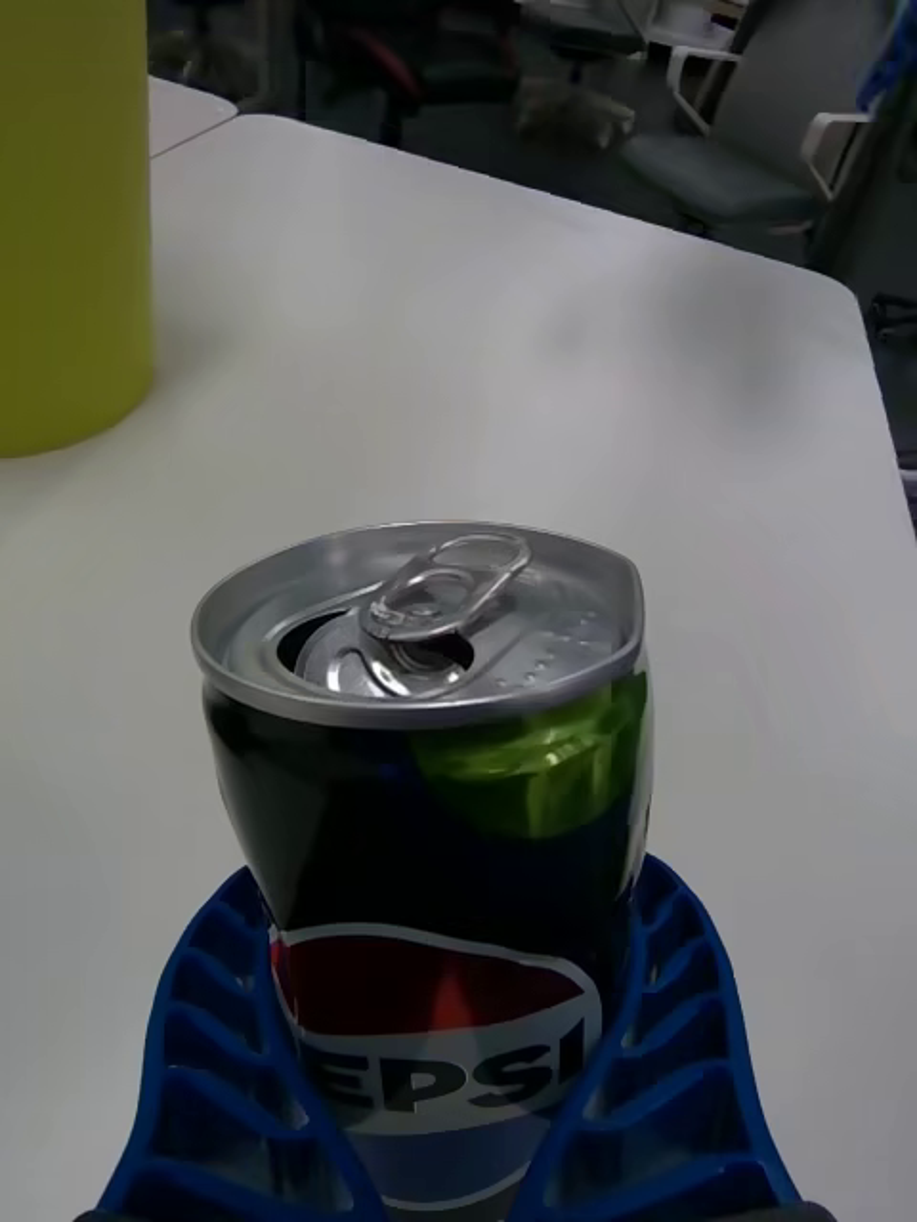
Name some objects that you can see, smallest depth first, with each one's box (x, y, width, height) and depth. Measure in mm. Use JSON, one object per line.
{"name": "yellow-green cylindrical container", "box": [0, 0, 153, 456], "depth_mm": 323}
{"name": "gray office chair", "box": [621, 0, 275, 233], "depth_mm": 2120}
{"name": "red and black chair", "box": [294, 0, 224, 147], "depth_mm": 2148}
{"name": "gray office chair", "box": [518, 0, 141, 149], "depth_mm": 3281}

